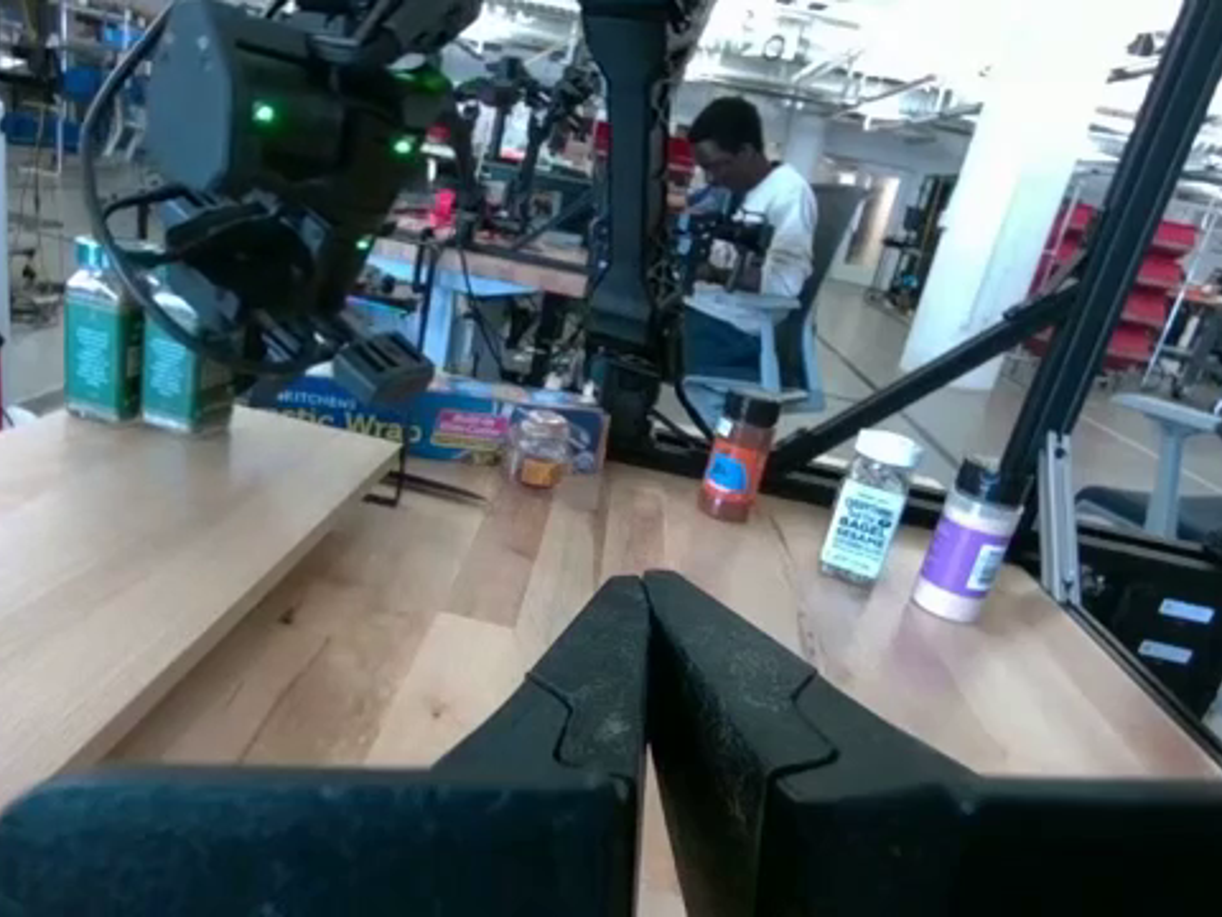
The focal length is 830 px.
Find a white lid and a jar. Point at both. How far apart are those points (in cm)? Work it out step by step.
White lid: at (889, 447), depth: about 58.3 cm
Jar: at (871, 495), depth: about 58.4 cm
Offset in the image plane: about 3.6 cm
Depth offset = 58.4 - 58.3 = 0.1 cm
Distance = sqrt(offset in the image plane^2 + depth offset^2) = sqrt(3.6^2 + 0.1^2) = 3.6 cm
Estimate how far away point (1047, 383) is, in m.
0.699
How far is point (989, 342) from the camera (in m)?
0.701
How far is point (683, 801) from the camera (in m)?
0.082
